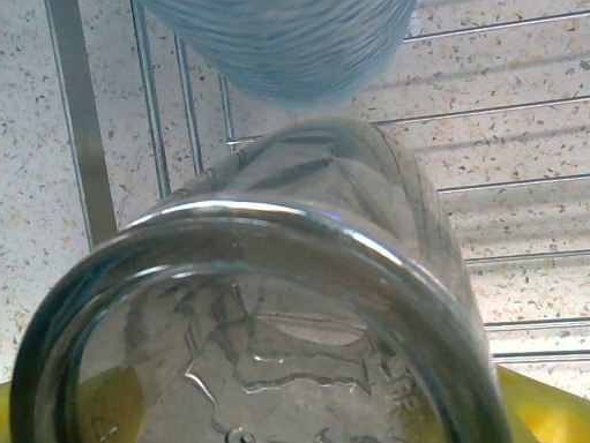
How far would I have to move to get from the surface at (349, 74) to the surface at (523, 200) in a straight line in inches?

4.6 inches

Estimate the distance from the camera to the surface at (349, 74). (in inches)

5.3 inches

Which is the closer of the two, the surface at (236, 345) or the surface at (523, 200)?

the surface at (236, 345)

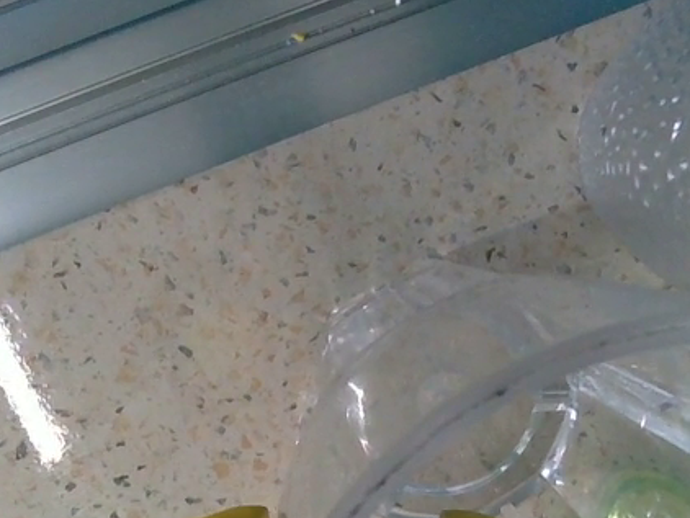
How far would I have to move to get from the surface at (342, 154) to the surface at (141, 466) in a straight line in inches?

3.3 inches

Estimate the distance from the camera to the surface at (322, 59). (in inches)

5.6 inches

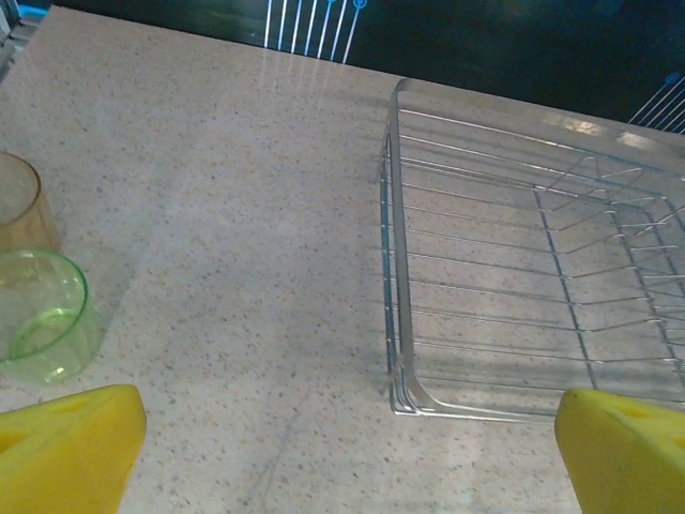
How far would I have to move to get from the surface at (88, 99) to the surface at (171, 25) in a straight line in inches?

6.7 inches

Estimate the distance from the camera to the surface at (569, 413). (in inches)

3.5 inches

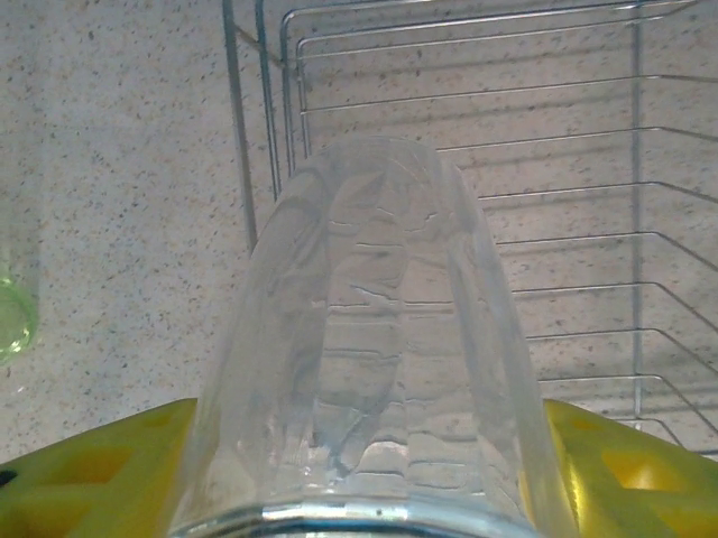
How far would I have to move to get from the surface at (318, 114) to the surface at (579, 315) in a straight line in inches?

8.7 inches

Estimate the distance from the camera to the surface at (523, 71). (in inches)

10.8 inches

